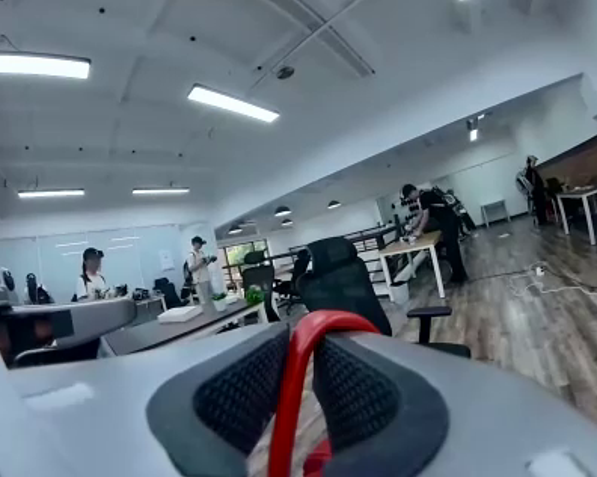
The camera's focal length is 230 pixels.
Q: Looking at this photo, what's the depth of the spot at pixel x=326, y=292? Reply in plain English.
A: From the lens, the spot at pixel x=326, y=292 is about 1.14 meters away.
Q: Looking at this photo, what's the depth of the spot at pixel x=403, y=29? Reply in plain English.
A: From the lens, the spot at pixel x=403, y=29 is about 2.13 meters away.
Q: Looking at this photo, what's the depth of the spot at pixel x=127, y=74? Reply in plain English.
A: From the lens, the spot at pixel x=127, y=74 is about 2.14 meters away.
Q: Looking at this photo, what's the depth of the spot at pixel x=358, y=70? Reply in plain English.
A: From the lens, the spot at pixel x=358, y=70 is about 2.86 meters away.
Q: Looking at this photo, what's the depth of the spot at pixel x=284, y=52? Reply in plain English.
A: From the lens, the spot at pixel x=284, y=52 is about 2.46 meters away.
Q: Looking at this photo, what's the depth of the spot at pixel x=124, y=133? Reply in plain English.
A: From the lens, the spot at pixel x=124, y=133 is about 3.31 meters away.
